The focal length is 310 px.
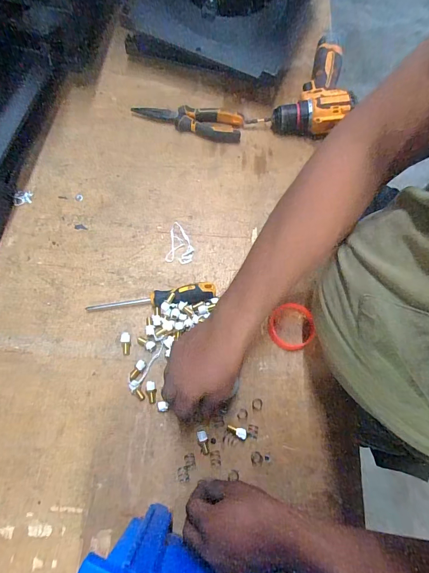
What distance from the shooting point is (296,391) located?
18.02 inches

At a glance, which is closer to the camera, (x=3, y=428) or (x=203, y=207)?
(x=3, y=428)

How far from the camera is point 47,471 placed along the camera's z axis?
41.5 cm

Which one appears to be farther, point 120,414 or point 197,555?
point 120,414

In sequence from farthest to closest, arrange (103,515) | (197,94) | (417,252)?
(197,94), (103,515), (417,252)

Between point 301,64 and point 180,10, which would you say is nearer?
point 180,10

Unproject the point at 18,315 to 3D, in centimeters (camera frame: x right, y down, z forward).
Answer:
(-29.7, 4.4, 47.7)

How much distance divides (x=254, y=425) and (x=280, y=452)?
0.160 ft

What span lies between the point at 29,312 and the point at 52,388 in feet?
0.40

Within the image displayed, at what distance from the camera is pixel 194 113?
57.9 cm

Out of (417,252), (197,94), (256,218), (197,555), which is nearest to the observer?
(417,252)

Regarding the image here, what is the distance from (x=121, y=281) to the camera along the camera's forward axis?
1.635ft

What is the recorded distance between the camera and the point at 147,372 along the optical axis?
0.46m

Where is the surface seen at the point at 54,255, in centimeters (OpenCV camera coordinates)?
(-25.7, -4.9, 50.6)

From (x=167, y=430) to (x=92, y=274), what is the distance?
0.26 meters

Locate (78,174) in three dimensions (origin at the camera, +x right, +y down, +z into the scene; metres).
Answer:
(-0.240, -0.196, 0.553)

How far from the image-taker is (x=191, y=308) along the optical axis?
475mm

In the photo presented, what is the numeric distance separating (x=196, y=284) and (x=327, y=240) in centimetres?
21.0

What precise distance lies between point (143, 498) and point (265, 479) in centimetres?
16.2

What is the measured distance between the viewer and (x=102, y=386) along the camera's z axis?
44.8 cm

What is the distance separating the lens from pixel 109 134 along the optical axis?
0.58 m

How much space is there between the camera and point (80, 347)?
0.47m

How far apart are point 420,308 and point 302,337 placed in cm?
25.9
